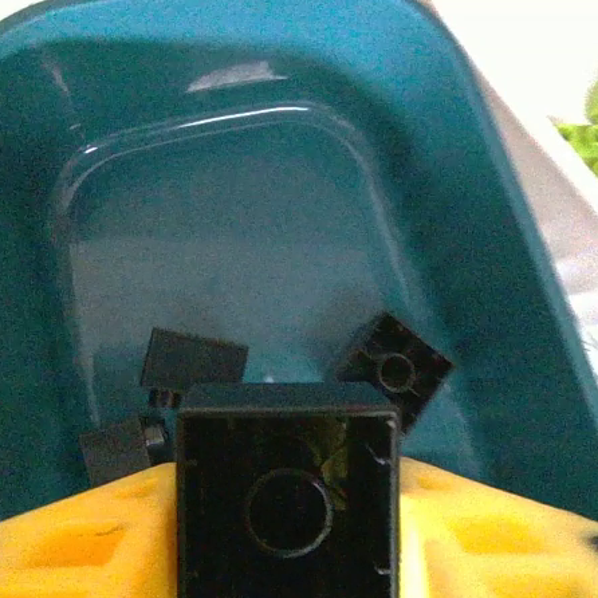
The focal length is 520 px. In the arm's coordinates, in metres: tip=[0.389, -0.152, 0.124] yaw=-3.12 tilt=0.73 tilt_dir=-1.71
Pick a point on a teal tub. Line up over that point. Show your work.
Teal tub: pixel (258, 161)
Spot straight below the gripper: (285, 486)
Gap right in the picture ≈ 0.005 m, after correcting for the viewing angle (in raw pixels, the point is left of the landing spot)
Gap up in the picture ≈ 0.119 m
Picture right, in the arm's axes = (cos(yaw), sin(yaw)) = (cos(-3.12), sin(-3.12)) = (-1.000, -0.022)
Picture up, in the arm's axes = (-sin(yaw), cos(yaw)) = (0.022, -1.000)
Move = gap right × picture right + gap up × picture up = 0.005 × (-1.000, -0.022) + 0.119 × (0.022, -1.000) = (-0.002, -0.119) m
Target = tip + move = (0.389, -0.152) + (-0.002, -0.119) = (0.387, -0.271) m
Length of the move = √((-0.002)² + (-0.119)²) = 0.119 m
Lined up before moving (within 0.02 m)? 0.119 ≥ 0.02, so no
